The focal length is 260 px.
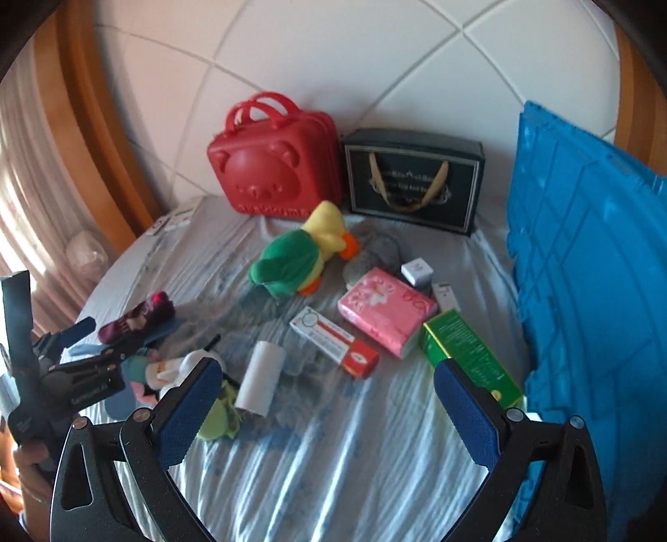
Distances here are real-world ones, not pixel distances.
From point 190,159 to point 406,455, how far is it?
89.8cm

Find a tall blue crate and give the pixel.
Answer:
[584, 271]

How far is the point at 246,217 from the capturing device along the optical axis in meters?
0.627

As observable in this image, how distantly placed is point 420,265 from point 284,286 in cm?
19.9

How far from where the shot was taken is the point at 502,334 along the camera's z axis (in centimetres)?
31.2

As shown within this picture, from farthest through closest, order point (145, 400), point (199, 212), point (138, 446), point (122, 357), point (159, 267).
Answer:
point (199, 212)
point (159, 267)
point (145, 400)
point (122, 357)
point (138, 446)

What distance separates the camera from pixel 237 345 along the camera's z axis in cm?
38.2

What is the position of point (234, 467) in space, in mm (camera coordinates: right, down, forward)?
(-124, 236, 253)

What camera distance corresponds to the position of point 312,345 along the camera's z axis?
0.363 m

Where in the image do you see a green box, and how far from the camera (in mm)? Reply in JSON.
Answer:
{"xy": [466, 355], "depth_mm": 265}

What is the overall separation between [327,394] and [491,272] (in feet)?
1.099

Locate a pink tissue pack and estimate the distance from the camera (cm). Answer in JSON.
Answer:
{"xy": [385, 311], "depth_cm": 32.8}

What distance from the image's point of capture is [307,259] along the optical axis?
361mm

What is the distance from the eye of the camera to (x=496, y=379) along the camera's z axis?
236 millimetres

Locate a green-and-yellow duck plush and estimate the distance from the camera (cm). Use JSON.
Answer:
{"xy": [296, 259], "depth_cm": 35.6}

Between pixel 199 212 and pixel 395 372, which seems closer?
pixel 395 372

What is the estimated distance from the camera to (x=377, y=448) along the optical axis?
255mm

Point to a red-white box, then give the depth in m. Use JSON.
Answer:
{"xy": [333, 335], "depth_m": 0.346}

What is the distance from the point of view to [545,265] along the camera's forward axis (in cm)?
20.1

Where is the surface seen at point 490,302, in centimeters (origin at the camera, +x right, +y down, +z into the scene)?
(25.5, 2.8, 35.0)

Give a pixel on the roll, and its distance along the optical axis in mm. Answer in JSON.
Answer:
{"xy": [261, 377], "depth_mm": 302}

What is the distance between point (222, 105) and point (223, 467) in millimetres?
768

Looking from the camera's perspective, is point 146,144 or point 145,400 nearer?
point 145,400
